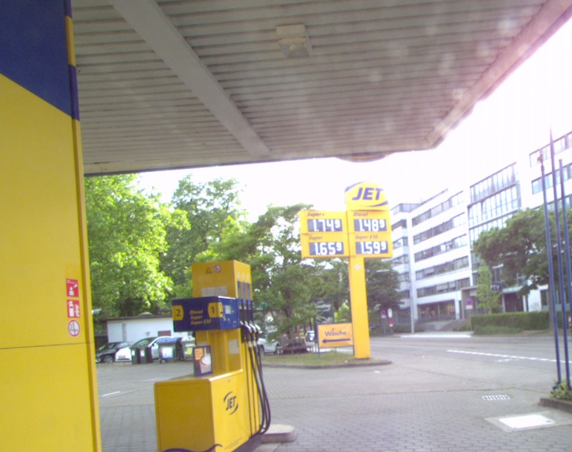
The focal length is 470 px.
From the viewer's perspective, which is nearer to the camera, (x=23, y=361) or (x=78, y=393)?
(x=23, y=361)

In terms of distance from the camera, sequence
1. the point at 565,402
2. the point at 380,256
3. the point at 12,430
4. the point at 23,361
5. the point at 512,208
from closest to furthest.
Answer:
the point at 12,430 → the point at 23,361 → the point at 565,402 → the point at 380,256 → the point at 512,208

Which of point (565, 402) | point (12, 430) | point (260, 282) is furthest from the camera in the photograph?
point (260, 282)

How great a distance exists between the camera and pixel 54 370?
109 inches

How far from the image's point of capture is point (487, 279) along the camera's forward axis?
47451 mm

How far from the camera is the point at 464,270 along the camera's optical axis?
64340 millimetres

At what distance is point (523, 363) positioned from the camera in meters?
15.9

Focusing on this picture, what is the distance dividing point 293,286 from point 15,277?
22.6 meters

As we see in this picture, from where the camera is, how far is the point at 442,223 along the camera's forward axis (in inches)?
2808

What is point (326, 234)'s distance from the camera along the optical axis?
20.8m

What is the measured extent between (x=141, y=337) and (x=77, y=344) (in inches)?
1490

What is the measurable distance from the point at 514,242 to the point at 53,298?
3297 centimetres

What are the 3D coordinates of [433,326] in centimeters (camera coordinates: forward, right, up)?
(6490, 2144, -1406)

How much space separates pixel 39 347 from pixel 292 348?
2594cm

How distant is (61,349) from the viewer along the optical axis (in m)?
2.85

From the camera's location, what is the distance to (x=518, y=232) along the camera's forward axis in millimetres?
31565

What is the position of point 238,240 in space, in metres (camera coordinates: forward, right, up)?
(26.50, -2.17, -0.87)

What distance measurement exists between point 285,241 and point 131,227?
49.5ft

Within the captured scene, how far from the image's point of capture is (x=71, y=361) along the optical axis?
2818mm

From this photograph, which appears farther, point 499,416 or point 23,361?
point 499,416

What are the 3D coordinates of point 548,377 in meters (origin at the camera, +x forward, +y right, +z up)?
(11.95, 7.54, -4.24)

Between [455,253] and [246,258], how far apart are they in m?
47.5

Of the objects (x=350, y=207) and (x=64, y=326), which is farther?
(x=350, y=207)
